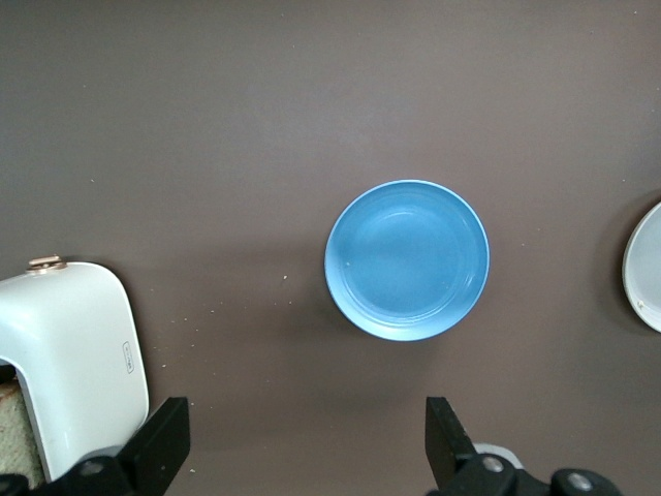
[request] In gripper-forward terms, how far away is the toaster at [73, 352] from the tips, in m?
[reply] approx. 0.211 metres
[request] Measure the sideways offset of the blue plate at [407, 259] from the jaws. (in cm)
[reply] right by 10.1 centimetres
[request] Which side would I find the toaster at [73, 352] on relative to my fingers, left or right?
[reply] left
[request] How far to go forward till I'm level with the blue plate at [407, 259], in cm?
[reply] approx. 33.8 centimetres
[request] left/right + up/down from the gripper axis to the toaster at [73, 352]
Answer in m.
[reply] left by 0.239 metres and down by 0.052 metres
